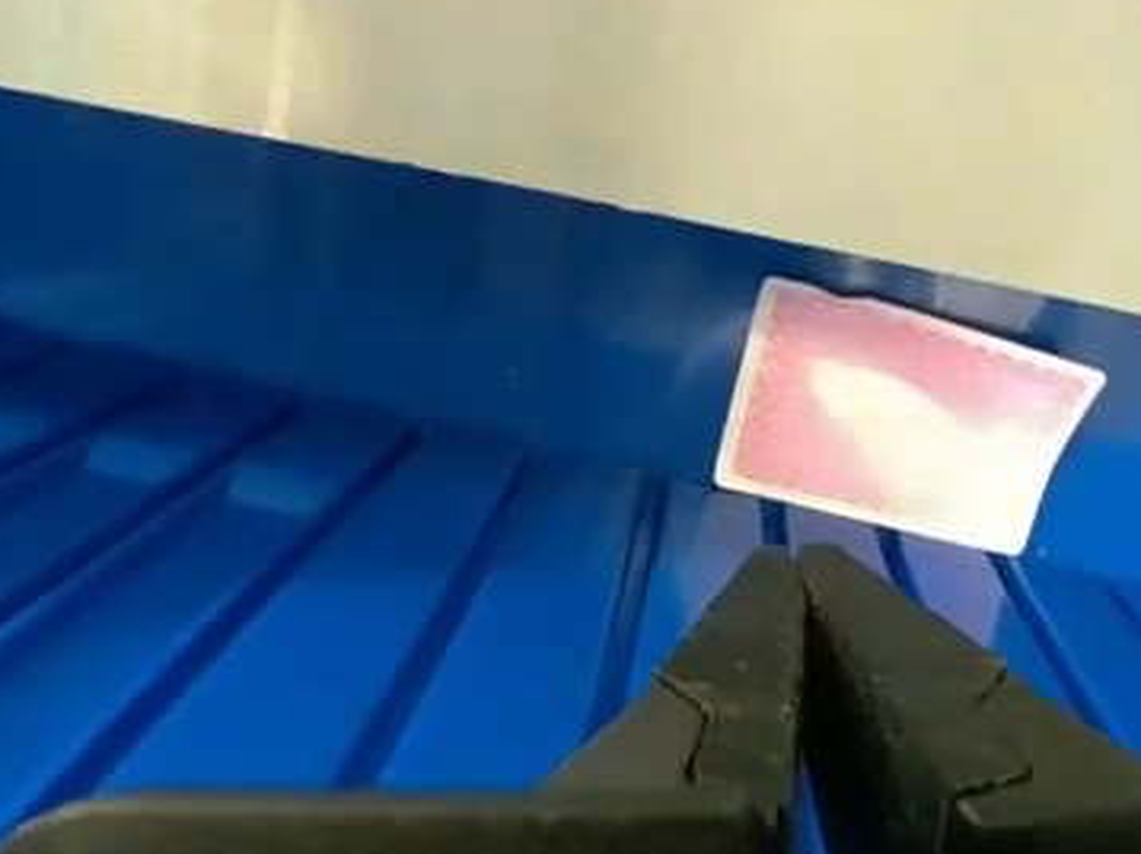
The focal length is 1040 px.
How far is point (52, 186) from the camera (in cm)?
26.1
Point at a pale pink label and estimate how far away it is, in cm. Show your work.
Position in the image: (903, 419)
Endpoints: (884, 524), (935, 319)
Span in the image = sqrt((935 - 884)^2 + (524 - 319)^2) = 211 px
Actual span: about 5.6 cm
Depth = focal length * actual span / span in the image = 1040 * 5.6 / 211 = 27.6 cm
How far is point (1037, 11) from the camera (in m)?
0.203
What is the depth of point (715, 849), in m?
0.034
